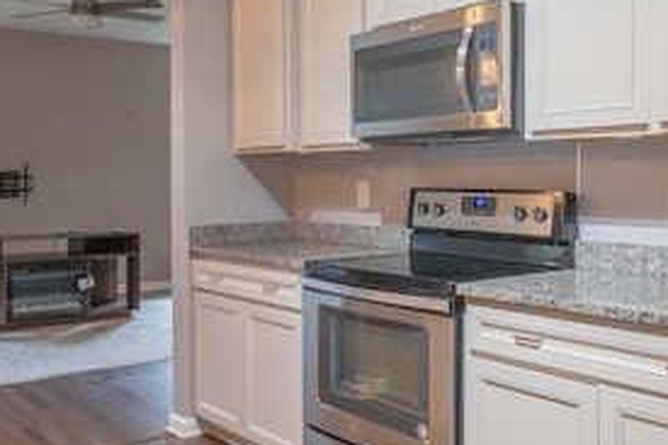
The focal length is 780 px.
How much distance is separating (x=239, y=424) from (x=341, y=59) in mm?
1619

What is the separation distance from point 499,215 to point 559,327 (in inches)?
33.4

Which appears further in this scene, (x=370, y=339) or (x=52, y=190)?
(x=52, y=190)

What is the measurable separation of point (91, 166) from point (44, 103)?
0.79m

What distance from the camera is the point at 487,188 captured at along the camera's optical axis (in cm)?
308

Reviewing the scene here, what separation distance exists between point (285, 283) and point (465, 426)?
38.8 inches

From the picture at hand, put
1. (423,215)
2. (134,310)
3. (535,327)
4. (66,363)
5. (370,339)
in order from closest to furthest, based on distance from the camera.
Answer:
(535,327)
(370,339)
(423,215)
(66,363)
(134,310)

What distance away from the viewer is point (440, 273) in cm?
258

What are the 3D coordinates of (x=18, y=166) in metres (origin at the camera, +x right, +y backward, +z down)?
(-3.09, -7.47, -0.55)

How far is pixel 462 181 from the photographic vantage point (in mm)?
3179

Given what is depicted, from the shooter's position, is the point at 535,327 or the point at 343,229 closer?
the point at 535,327

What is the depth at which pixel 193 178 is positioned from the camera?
368cm

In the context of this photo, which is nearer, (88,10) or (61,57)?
(88,10)

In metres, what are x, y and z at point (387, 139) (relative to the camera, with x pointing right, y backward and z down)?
(0.21, -3.07, -0.33)

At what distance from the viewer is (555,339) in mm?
2118

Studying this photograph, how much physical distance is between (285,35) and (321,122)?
1.48 ft

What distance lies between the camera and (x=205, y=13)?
3706 mm

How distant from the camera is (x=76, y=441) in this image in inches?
145

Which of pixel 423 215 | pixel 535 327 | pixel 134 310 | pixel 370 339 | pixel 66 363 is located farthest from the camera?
pixel 134 310

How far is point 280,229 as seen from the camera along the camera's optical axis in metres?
3.97

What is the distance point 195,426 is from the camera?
375cm

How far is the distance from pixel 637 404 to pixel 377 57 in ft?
5.28

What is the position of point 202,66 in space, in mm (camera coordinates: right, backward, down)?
(-637, -3703, -755)
